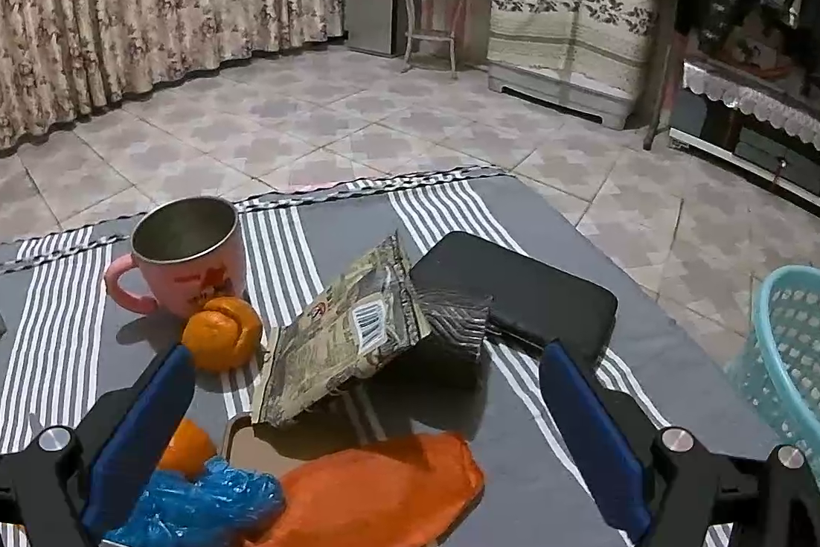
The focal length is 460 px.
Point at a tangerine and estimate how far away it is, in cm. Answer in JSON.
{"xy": [220, 330], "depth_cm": 26.3}
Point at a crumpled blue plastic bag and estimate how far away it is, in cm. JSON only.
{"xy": [196, 507], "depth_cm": 15.6}
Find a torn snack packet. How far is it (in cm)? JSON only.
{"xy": [345, 336], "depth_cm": 23.2}
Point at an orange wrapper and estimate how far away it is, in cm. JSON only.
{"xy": [365, 500], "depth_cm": 19.4}
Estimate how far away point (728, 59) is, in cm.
162.8
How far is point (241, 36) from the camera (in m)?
2.508
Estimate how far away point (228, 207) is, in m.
0.319
